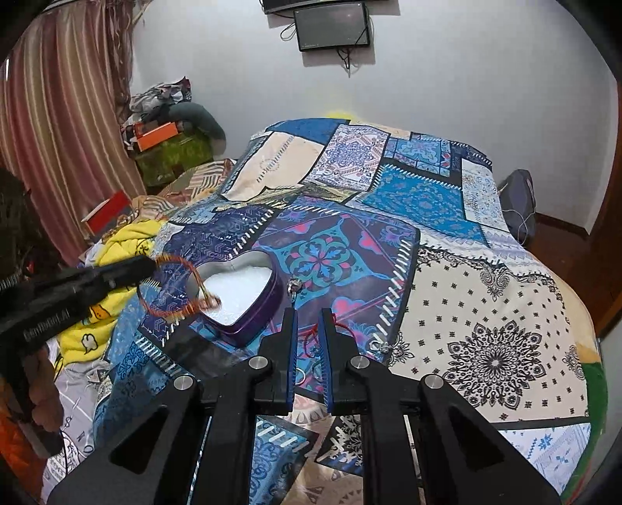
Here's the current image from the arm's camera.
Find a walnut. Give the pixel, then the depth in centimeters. I can't answer that: there isn't a walnut in the photo.
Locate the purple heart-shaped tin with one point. (x=248, y=306)
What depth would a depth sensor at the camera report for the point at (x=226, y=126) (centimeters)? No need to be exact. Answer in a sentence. The point at (x=226, y=126) is at a depth of 152 centimeters.
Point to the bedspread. (x=485, y=303)
